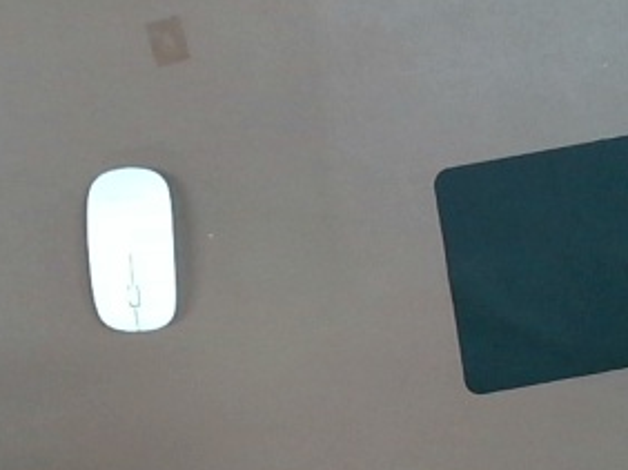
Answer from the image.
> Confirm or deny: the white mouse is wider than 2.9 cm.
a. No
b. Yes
b
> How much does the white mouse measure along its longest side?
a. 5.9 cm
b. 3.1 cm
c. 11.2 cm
c
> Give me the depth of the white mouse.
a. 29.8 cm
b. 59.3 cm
b
